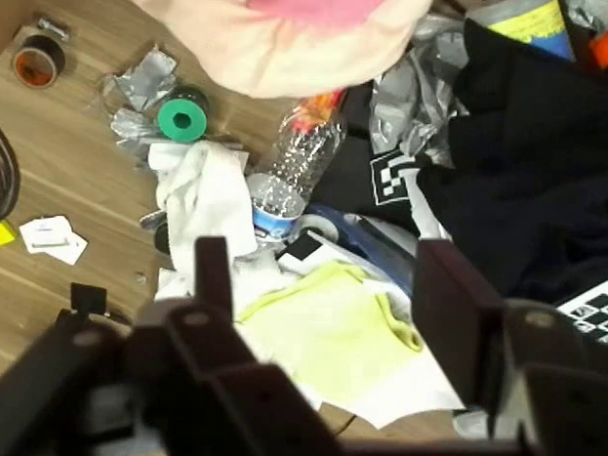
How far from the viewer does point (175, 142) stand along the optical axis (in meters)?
0.70

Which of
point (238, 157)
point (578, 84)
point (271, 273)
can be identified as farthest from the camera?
point (271, 273)

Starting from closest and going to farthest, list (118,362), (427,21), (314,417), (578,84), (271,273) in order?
1. (314,417)
2. (118,362)
3. (578,84)
4. (427,21)
5. (271,273)

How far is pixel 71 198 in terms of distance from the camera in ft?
2.60

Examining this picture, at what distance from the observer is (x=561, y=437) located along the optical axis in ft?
0.32

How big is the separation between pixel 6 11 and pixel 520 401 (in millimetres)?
545

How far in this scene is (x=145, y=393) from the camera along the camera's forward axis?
4.50 inches

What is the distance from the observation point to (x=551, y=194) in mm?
584

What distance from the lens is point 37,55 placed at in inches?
25.80

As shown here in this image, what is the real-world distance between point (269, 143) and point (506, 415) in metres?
0.61

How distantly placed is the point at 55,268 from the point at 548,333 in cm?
81.7

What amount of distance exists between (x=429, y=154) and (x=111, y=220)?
0.36 metres

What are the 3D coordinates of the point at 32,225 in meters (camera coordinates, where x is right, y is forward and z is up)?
(-0.323, 0.818, 0.002)

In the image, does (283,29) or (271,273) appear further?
(271,273)

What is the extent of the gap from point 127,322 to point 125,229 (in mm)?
160

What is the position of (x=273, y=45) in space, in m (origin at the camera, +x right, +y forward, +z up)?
(-0.027, 0.619, 0.159)

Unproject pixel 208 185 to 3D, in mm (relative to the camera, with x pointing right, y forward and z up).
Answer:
(-94, 692, 42)

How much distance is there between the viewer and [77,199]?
79.4 cm

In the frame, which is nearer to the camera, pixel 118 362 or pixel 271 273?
pixel 118 362

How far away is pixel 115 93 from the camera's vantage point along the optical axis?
701mm

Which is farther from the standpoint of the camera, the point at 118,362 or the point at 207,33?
the point at 207,33

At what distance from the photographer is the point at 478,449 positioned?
0.339ft

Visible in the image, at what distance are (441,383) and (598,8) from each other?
0.43 metres
